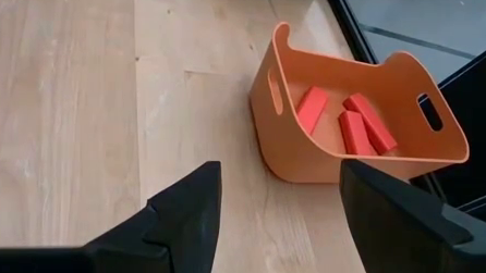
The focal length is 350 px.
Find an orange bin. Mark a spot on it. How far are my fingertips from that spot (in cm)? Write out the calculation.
Where the fingertips would meet: pixel (281, 173), depth ≈ 10.9 cm
Orange bin: pixel (302, 146), depth ≈ 26.9 cm
Forward = object depth - fingertip depth = 26.9 - 10.9 = 16.0 cm
Right of the fingertips ≈ 3.1 cm
Down from the fingertips ≈ 0.7 cm
Straight-line distance = sqrt(forward^2 + right^2 + down^2) = sqrt(16.0^2 + 3.1^2 + 0.7^2) = 16.3 cm
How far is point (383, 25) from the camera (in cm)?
252.1
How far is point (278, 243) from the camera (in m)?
0.289
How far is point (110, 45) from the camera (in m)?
0.328
